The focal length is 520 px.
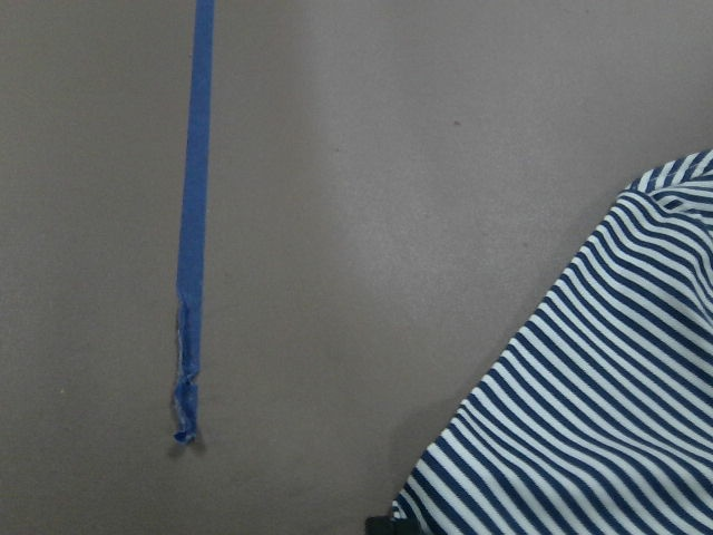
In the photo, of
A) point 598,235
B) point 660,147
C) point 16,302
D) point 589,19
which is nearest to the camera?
point 16,302

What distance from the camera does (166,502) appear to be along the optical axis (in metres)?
0.173

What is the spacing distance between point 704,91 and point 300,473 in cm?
29.9

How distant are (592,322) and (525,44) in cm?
17.8

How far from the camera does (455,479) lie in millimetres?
179

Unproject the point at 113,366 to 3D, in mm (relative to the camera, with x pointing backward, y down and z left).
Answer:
(-194, 36, 92)

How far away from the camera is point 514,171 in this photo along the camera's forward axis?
0.255 meters

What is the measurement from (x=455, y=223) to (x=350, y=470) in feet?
0.384

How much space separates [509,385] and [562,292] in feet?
0.162

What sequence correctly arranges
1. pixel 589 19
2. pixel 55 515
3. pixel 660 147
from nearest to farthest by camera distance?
1. pixel 55 515
2. pixel 660 147
3. pixel 589 19

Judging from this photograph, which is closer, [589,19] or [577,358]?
[577,358]

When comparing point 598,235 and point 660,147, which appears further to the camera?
point 660,147

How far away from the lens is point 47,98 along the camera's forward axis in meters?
0.259

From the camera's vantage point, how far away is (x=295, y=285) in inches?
8.48

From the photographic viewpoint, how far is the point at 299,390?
194 mm

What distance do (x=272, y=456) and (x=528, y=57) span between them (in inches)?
10.04

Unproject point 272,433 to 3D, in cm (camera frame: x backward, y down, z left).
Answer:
(-18.6, 5.8, 3.0)

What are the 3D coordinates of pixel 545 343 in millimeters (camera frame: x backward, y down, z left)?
(-209, 30, -76)

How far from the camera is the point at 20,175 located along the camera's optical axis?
23.5 cm

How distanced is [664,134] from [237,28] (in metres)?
0.239

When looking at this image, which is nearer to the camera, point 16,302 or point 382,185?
point 16,302

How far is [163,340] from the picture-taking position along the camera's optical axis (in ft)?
0.657

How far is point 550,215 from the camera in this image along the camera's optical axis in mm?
243
